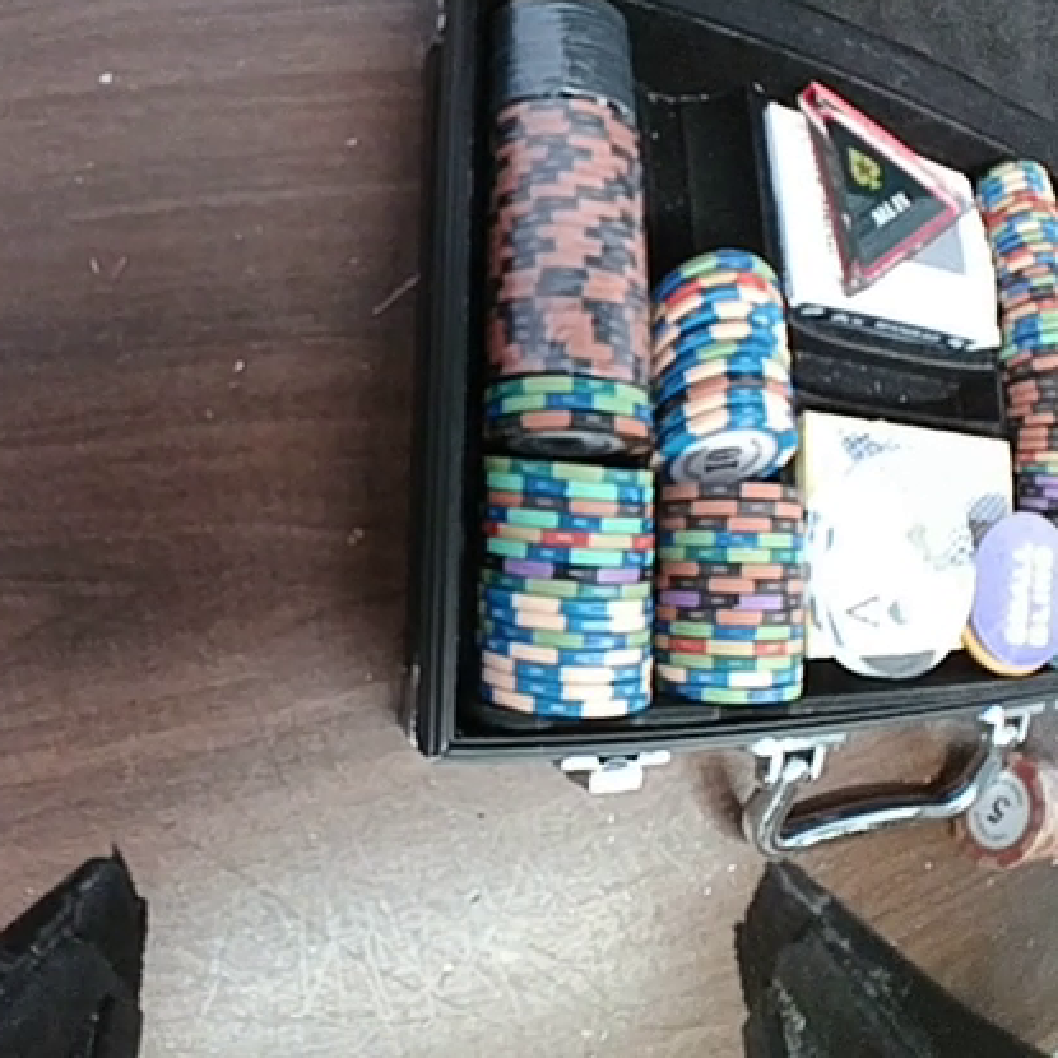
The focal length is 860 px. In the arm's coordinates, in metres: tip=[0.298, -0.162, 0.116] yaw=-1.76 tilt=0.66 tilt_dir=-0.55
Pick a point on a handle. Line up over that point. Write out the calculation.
Handle: pixel (781, 829)
Going straight down, the gripper lands at: (320, 774)
Gap right in the image ~ 0.129 m
Gap up in the image ~ -0.024 m
Image right, in the arm's axes = (cos(yaw), sin(yaw)) = (cos(-1.76), sin(-1.76)) = (-0.188, -0.982)
Image up, in the arm's axes = (-sin(yaw), cos(yaw)) = (0.982, -0.188)
Move = gap right * image right + gap up * image up = 0.129 * (-0.188, -0.982) + (-0.024) * (0.982, -0.188) = (-0.048, -0.122) m
Target = tip + move = (0.298, -0.162) + (-0.048, -0.122) = (0.250, -0.284) m
Length of the move = sqrt((-0.048)**2 + (-0.122)**2) = 0.131 m
Lined up already (within 0.02 m)? 0.131 >= 0.02, so no
